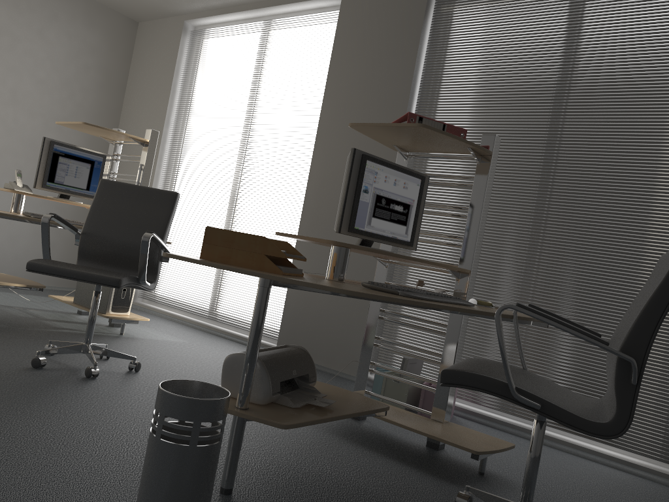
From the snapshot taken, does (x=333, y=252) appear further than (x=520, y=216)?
No

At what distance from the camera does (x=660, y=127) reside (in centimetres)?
325

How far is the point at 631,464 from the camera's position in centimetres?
307

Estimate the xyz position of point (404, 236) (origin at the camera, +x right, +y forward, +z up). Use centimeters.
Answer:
(33, 275, 7)

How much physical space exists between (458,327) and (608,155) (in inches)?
58.3

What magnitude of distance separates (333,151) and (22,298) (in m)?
3.00

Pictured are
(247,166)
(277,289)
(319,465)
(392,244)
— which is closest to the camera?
(319,465)

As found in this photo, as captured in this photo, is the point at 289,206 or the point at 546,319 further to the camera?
the point at 289,206

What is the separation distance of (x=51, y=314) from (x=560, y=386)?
154 inches

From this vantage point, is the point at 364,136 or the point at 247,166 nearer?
the point at 364,136

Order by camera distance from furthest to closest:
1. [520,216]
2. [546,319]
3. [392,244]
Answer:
1. [520,216]
2. [392,244]
3. [546,319]

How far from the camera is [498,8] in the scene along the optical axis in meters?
3.92

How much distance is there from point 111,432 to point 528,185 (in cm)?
275

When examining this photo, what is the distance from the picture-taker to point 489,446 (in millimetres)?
2533

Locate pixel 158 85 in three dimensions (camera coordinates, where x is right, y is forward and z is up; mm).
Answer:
(-1817, 5979, 1702)

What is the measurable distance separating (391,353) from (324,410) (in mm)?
2060

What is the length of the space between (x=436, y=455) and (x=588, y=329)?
101 cm

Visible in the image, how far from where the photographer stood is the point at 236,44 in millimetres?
5437

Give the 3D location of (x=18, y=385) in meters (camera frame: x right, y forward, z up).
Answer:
(-1.42, 2.61, -0.61)

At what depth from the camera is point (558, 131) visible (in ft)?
11.7

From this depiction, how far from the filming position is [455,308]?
6.54ft

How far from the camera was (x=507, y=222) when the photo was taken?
3695 mm

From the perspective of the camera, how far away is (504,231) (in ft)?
12.1
